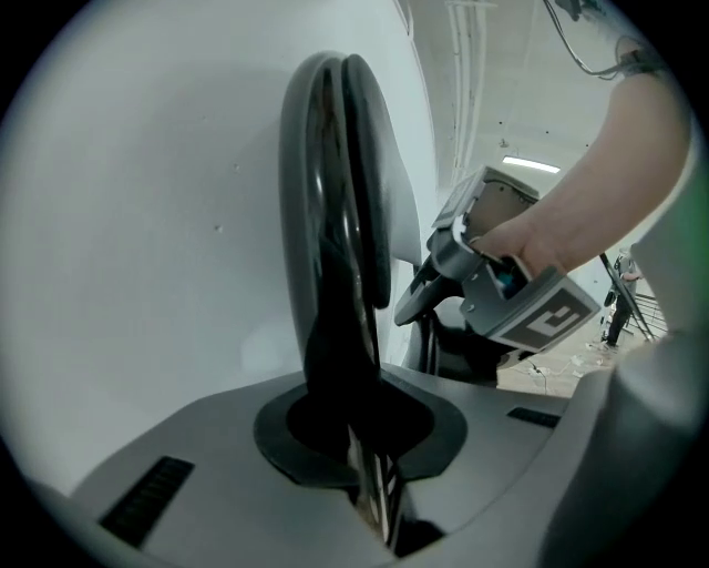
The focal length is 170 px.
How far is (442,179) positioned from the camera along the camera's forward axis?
3.193 m

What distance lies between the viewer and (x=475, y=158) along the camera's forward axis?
8.279 feet

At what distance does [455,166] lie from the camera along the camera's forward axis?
2.546 metres
